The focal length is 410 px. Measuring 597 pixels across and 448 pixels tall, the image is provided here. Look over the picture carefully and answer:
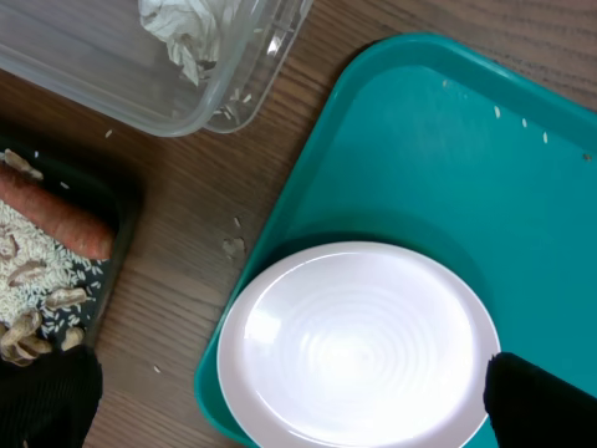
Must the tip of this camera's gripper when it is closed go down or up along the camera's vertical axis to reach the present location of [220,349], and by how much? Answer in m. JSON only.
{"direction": "down", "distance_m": 0.052}

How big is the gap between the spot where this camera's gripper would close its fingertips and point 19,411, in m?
0.053

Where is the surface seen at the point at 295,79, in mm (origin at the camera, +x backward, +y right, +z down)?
(-244, -2, -88)

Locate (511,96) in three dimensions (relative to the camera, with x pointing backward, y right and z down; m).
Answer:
(-0.231, 0.122, -0.073)

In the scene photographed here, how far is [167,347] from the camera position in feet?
0.988

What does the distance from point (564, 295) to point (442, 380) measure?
0.099 metres

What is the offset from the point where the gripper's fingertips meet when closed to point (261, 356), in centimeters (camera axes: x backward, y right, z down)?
(-19.8, -2.5, 6.2)

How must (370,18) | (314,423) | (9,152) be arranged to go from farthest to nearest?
1. (314,423)
2. (9,152)
3. (370,18)

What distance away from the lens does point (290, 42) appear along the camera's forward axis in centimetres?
23.8

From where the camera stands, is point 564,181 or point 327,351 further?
point 327,351

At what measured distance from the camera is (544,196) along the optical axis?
251 millimetres

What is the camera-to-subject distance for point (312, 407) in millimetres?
302

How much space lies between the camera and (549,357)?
0.915 feet

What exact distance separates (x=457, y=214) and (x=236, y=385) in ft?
0.634

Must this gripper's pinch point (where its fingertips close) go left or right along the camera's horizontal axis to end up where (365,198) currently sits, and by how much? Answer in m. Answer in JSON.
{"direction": "right", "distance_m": 0.044}

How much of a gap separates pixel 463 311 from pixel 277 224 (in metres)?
0.134

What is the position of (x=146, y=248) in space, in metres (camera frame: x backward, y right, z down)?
(-0.281, -0.106, 0.017)

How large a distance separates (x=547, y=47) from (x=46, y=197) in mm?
314

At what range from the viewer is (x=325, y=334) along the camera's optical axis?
0.285m

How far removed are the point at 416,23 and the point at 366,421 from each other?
0.273 m

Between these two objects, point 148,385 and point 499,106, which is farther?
point 148,385

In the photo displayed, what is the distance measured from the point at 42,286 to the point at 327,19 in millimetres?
263

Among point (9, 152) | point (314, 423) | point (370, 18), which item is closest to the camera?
point (370, 18)

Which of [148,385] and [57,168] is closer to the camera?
[57,168]

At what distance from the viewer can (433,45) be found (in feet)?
0.726

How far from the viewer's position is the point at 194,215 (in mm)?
272

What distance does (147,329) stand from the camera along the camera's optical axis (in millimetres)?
298
